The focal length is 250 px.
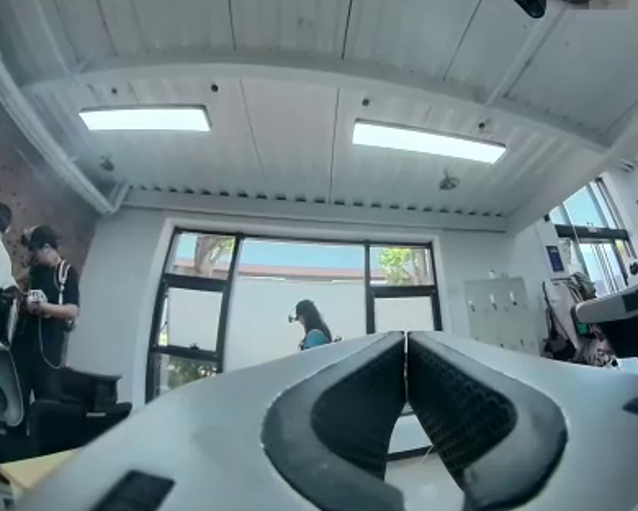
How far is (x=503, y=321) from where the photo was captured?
2212mm

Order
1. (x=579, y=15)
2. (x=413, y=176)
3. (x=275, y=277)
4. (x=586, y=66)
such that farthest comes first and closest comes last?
1. (x=275, y=277)
2. (x=413, y=176)
3. (x=586, y=66)
4. (x=579, y=15)

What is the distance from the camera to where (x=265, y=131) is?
206.5 centimetres

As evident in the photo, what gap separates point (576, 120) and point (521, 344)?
2.47m

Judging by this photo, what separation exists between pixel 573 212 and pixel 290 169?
19.151 feet

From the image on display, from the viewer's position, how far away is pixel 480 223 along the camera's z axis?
3.02 meters

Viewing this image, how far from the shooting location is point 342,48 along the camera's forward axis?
49.42 inches

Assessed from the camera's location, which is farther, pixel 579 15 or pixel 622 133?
pixel 622 133

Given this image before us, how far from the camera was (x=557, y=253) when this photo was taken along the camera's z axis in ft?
9.49

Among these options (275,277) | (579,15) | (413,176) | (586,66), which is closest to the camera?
(579,15)

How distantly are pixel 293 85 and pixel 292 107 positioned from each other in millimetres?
201

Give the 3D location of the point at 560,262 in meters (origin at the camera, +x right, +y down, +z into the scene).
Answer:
(3.852, 0.300, 2.825)

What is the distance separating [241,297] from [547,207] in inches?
157.91

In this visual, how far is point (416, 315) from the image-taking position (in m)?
3.05

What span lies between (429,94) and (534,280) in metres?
3.25

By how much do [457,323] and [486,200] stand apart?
165.9 cm

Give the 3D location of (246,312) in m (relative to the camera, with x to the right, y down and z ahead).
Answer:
(-0.896, 0.689, 3.164)

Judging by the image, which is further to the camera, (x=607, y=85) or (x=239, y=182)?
(x=239, y=182)

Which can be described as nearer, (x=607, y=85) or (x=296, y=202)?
(x=607, y=85)

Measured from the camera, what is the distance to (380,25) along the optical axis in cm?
106.1

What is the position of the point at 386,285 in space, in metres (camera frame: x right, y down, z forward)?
(0.866, 0.414, 3.183)

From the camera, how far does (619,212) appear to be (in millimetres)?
3361

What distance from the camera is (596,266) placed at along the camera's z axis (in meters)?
3.05
